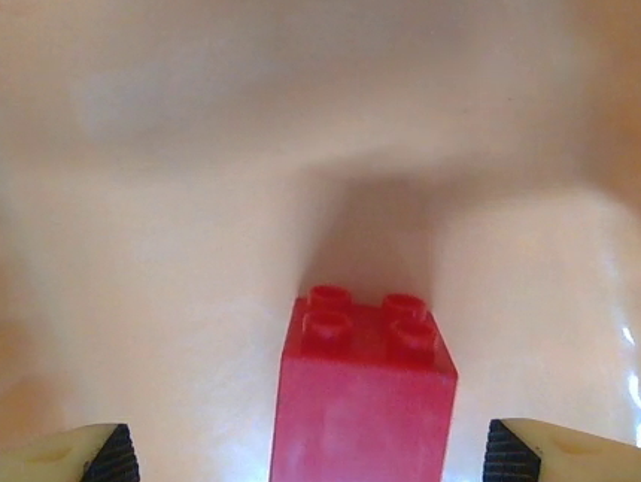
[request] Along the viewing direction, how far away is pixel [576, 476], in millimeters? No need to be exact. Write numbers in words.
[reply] seventy-one millimetres
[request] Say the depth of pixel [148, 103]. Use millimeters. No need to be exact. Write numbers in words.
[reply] one hundred twenty-six millimetres
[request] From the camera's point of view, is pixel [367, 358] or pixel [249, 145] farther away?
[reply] pixel [249, 145]
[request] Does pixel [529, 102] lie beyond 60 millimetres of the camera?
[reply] yes
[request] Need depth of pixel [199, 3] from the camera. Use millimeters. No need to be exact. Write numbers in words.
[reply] one hundred twenty millimetres
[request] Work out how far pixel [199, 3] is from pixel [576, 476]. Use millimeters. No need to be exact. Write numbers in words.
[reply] one hundred eight millimetres
